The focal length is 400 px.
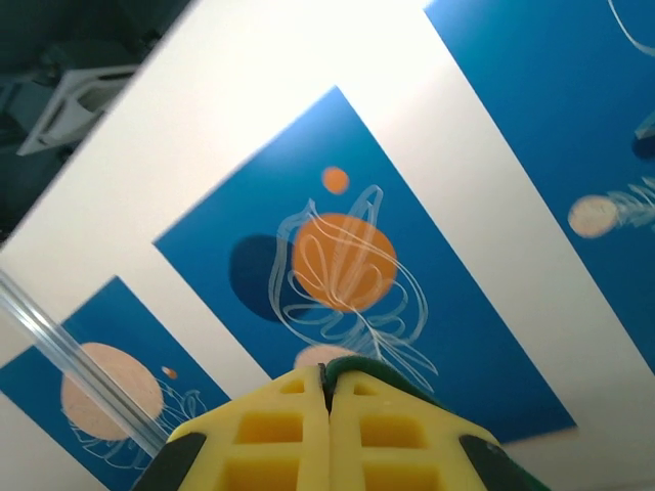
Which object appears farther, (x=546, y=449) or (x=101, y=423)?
(x=101, y=423)

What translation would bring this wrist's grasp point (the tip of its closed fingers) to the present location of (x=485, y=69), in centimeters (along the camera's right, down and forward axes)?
(17.5, -22.8, 34.6)

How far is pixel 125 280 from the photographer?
74.3cm

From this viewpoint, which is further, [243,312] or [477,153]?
[243,312]

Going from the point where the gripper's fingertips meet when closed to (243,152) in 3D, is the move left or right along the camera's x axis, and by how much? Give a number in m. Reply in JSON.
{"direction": "left", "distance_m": 0.117}

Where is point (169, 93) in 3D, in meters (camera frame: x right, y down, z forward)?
(-0.218, -0.213, 0.559)

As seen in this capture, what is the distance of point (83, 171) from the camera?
26.00 inches

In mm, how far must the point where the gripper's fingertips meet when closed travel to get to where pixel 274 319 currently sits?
602

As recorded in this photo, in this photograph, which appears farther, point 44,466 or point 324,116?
point 44,466

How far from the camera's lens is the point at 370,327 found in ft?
2.080

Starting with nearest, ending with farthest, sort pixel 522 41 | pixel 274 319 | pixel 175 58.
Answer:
pixel 522 41 → pixel 175 58 → pixel 274 319

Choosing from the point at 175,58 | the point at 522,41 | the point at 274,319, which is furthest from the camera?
the point at 274,319

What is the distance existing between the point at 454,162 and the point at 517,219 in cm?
10.7

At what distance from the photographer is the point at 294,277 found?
0.634m

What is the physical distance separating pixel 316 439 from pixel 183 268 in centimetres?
67.3

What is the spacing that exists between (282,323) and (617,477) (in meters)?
0.578

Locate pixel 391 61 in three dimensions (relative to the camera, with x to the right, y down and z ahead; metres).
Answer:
(0.076, -0.213, 0.463)

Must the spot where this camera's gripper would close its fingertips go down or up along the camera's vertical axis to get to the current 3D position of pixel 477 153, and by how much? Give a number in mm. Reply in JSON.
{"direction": "up", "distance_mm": 143}

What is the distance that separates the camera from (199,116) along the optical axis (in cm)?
56.0

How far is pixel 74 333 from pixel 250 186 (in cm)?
57.9

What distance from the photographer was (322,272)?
24.19 inches

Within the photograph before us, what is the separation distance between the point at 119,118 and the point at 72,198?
196mm

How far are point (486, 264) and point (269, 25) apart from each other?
1.344 ft

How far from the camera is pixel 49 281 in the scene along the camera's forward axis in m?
0.804

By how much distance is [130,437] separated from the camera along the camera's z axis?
890mm

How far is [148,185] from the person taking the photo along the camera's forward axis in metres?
0.636

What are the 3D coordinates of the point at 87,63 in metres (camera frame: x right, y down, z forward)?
(-1.525, -1.164, 2.550)
